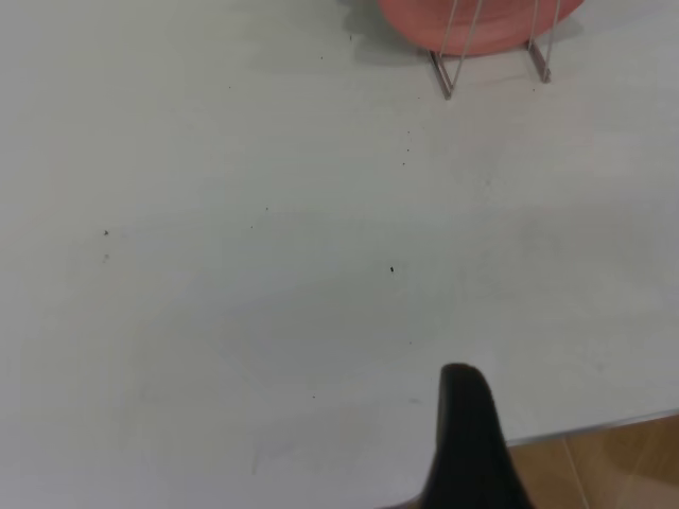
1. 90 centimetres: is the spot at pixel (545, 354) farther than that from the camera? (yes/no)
no
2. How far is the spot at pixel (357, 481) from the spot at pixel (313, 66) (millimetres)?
362 millimetres
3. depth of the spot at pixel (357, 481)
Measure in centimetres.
40.3 centimetres
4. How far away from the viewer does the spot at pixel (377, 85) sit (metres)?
0.571 metres
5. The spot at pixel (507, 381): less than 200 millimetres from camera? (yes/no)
no
